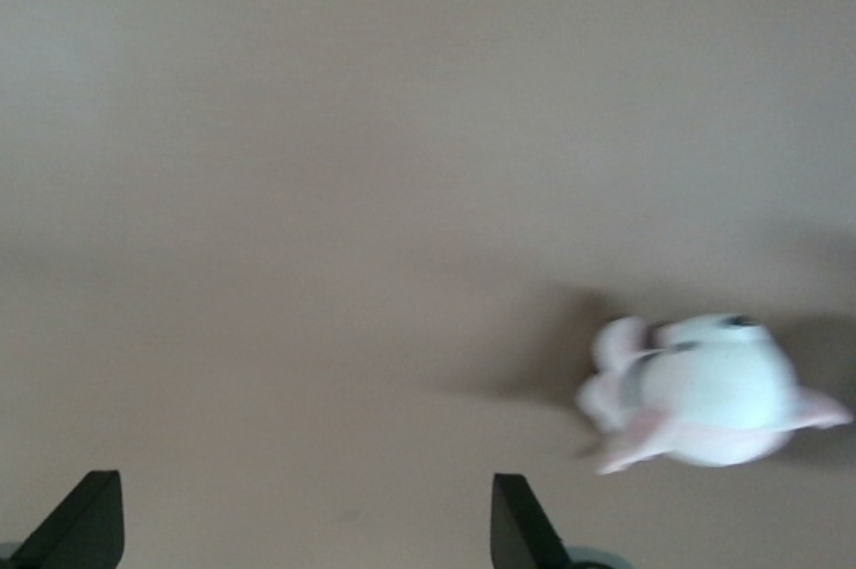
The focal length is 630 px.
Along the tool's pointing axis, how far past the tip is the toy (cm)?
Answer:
27.3
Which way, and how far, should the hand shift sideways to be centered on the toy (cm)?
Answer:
26.7 right
